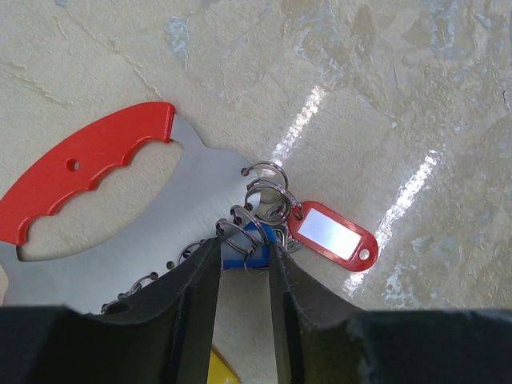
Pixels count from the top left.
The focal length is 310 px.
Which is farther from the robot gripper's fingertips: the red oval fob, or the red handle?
The red handle
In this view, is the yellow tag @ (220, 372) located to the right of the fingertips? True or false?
False
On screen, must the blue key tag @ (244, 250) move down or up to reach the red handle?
Up
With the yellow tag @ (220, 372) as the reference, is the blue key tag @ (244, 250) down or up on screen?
Up
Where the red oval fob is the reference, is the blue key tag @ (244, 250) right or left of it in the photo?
Left
